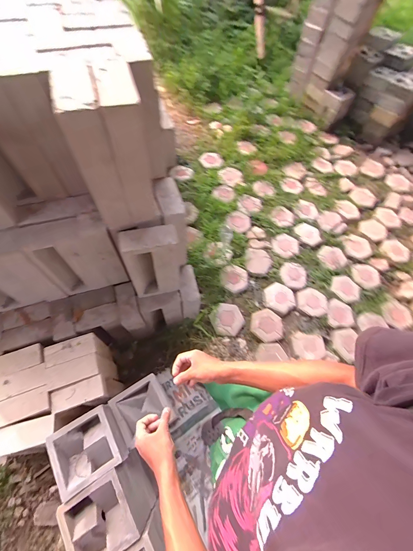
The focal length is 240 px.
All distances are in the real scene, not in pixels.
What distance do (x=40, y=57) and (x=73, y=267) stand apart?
66.9cm

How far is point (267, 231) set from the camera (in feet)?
5.986

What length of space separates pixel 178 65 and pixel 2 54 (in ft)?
6.949

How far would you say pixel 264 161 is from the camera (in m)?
2.106

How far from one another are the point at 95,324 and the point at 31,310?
12.58 inches

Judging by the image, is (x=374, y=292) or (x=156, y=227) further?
(x=374, y=292)

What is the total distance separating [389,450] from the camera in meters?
0.192

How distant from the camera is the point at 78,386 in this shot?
101.0 cm

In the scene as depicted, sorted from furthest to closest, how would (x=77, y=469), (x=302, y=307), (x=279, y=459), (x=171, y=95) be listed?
(x=171, y=95) → (x=302, y=307) → (x=77, y=469) → (x=279, y=459)

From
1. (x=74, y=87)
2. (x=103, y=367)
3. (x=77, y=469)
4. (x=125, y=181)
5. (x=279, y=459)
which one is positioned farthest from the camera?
(x=103, y=367)

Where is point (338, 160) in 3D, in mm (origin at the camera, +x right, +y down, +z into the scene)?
(1208, -1050, 2226)

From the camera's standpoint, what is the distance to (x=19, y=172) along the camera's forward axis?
2.608 feet

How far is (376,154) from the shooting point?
2169 millimetres

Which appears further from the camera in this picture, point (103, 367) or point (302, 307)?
point (302, 307)

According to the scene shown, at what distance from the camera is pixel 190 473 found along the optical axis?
118.5 cm

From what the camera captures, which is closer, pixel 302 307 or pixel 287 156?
pixel 302 307

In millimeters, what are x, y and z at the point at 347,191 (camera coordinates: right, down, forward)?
(1206, -722, 2091)

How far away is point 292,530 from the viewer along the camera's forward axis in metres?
0.196

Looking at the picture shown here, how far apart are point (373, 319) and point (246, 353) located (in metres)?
0.880

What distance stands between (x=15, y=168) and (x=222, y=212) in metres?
1.291

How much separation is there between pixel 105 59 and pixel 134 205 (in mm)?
380

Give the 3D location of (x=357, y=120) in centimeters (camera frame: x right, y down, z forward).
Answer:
(132.2, -135.7, 214.3)

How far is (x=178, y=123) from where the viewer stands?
87.96 inches
